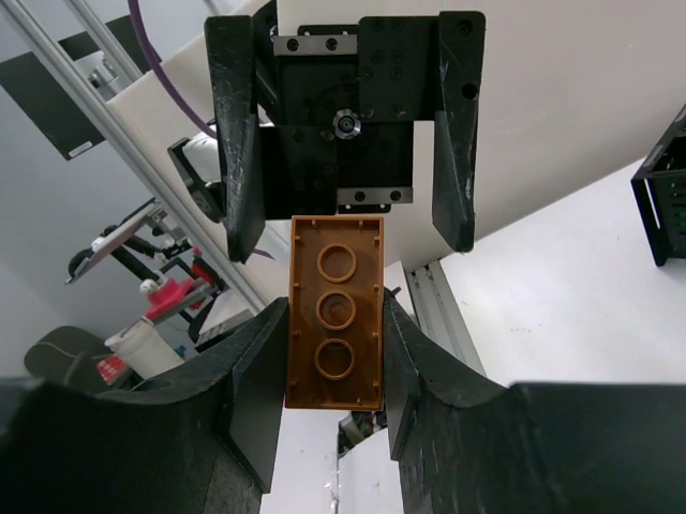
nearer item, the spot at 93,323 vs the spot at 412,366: spot at 412,366
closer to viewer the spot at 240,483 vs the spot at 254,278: spot at 240,483
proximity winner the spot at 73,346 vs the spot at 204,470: spot at 204,470
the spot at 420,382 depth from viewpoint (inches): 3.0
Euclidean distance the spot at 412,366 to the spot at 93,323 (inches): 128.2
